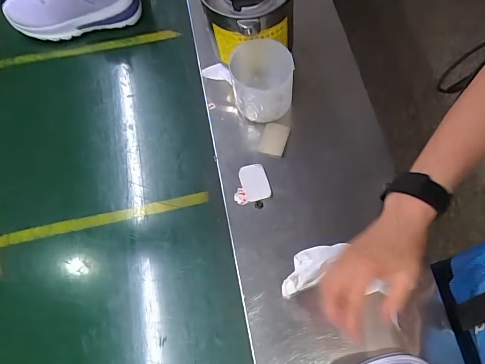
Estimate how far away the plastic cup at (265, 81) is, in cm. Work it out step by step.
Edges: (261, 39), (261, 123)
True span ≈ 13.0 cm
Span in pixels = 123 - 39 = 84 px
Focal length ≈ 350 px
Distance from the camera = focal length · true span / span in pixels = 350 · 13.0 / 84 = 54.2 cm
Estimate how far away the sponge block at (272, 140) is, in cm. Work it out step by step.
Edges: (278, 123), (269, 155)
True span ≈ 5.4 cm
Span in pixels = √((278 - 269)² + (155 - 123)²) = 33 px
Distance from the camera = focal length · true span / span in pixels = 350 · 5.4 / 33 = 57.3 cm
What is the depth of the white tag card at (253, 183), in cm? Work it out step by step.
Edges: (248, 165), (260, 201)
True span ≈ 5.8 cm
Span in pixels = √((260 - 248)² + (201 - 165)²) = 38 px
Distance from the camera = focal length · true span / span in pixels = 350 · 5.8 / 38 = 53.4 cm
